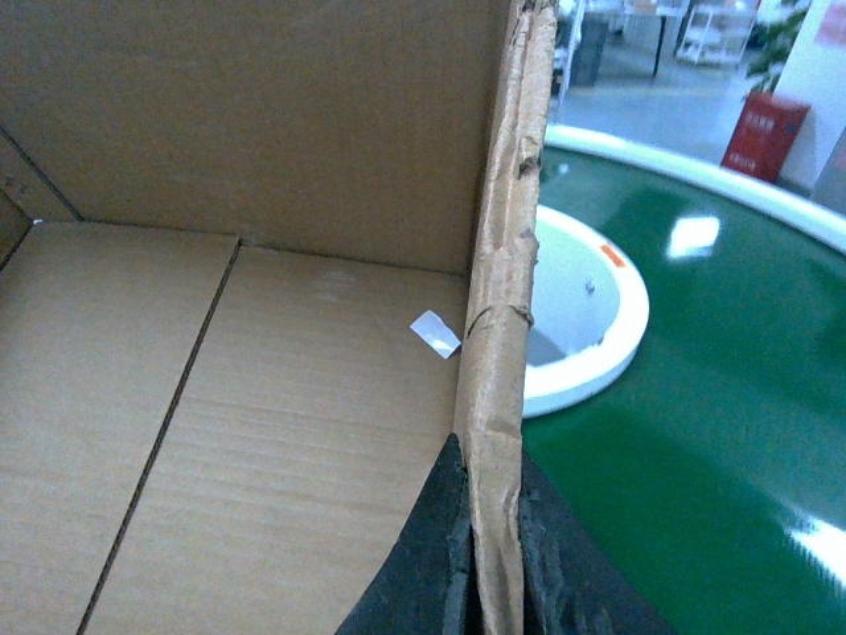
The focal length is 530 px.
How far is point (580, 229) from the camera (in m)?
0.840
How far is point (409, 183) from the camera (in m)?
0.266
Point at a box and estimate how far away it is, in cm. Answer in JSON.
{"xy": [233, 225], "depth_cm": 32.4}
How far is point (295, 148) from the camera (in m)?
0.257
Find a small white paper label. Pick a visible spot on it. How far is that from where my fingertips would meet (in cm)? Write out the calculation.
Where the fingertips would meet: at (478, 448), depth: about 10.1 cm
Small white paper label: at (430, 327), depth: about 30.7 cm
Forward = object depth - fingertip depth = 30.7 - 10.1 = 20.6 cm
Right of the fingertips: about -1.0 cm
Down from the fingertips: about -2.4 cm
Straight-line distance = sqrt(forward^2 + right^2 + down^2) = sqrt(20.6^2 + (-1.0)^2 + (-2.4)^2) = 20.8 cm
